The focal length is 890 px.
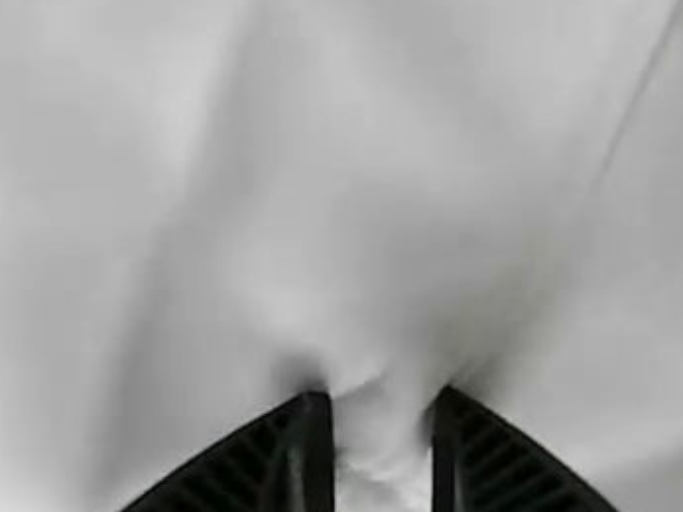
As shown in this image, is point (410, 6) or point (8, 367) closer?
point (410, 6)

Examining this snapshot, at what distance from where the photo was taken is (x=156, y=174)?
12.5cm

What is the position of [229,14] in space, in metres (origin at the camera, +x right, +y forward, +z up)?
(-0.014, 0.117, 0.031)

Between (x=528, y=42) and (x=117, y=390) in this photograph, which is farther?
(x=117, y=390)

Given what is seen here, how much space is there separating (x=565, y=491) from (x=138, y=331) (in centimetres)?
6.7

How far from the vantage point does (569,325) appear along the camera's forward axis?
0.434ft

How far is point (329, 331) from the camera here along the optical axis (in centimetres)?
13.4

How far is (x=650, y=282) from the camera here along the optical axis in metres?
0.128

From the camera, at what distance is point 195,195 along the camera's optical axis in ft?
0.414

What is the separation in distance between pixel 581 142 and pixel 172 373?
7.0 cm

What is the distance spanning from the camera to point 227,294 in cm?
13.3

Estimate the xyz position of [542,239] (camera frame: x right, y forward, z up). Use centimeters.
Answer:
(2.9, 12.7, 0.2)

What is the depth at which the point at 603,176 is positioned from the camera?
12.3 centimetres

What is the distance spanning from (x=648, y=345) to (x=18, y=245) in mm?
93

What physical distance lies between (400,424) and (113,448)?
0.153ft

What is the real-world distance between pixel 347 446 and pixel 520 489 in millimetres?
37

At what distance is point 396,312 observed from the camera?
0.434 ft

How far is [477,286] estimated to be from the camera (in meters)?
0.130

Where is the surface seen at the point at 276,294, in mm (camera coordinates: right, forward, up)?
(-10, 132, -6)

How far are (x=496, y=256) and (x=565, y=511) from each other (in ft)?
0.132
